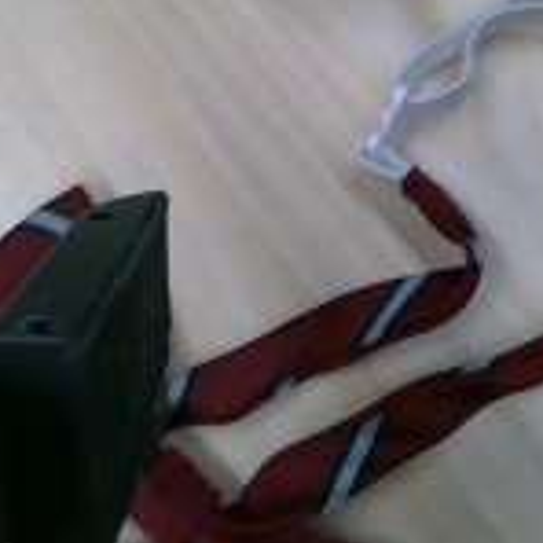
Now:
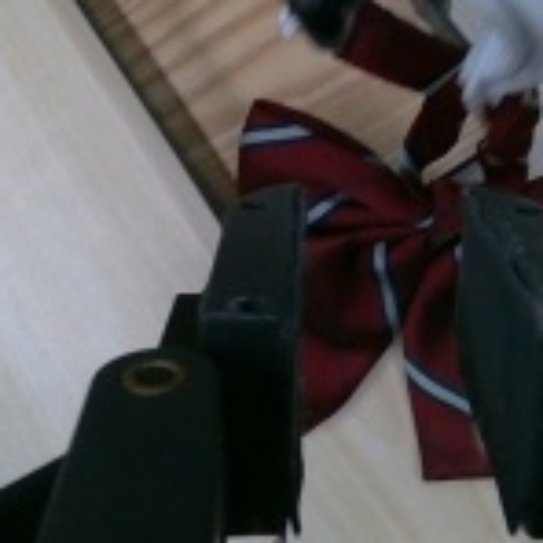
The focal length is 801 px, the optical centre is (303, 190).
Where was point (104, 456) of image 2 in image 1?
on the gripper
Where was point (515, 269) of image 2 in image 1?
on the gripper
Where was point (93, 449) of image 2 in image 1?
on the gripper
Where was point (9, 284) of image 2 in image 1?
out of view
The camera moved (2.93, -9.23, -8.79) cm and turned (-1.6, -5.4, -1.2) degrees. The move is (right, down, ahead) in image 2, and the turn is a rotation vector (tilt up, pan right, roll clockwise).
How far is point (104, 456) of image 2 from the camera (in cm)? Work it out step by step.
In image 1: it moves with the camera, so can't triangulate
Depth by eye ≈ 6.0 cm
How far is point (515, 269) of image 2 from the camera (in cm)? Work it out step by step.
In image 1: it moves with the camera, so can't triangulate
Depth by eye ≈ 8.2 cm
